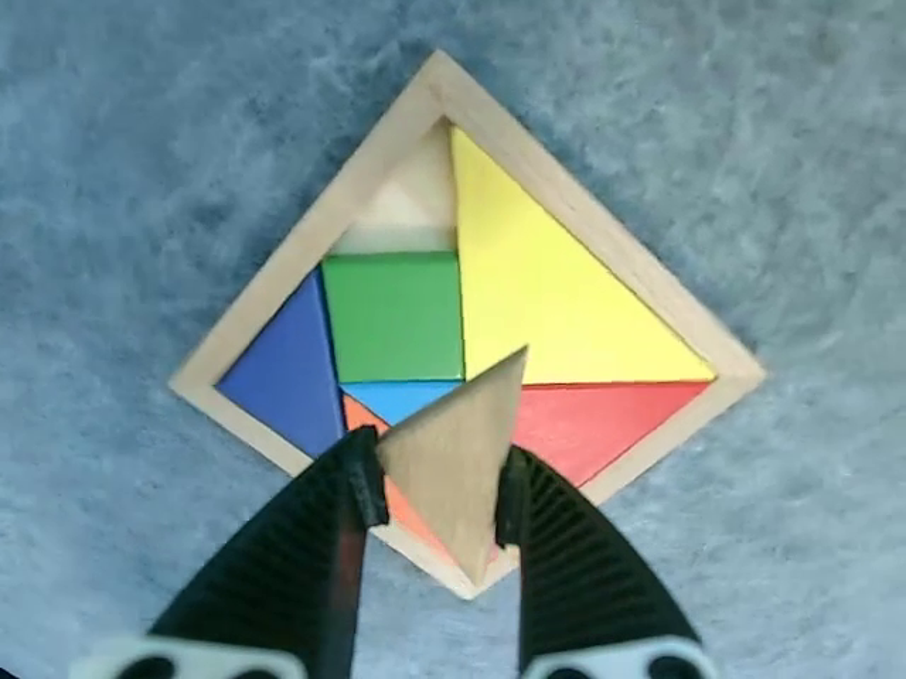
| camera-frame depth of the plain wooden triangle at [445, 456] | 11.8 centimetres. |
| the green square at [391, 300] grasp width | 3.5 centimetres. |
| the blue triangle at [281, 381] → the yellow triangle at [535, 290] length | 7.6 centimetres. |
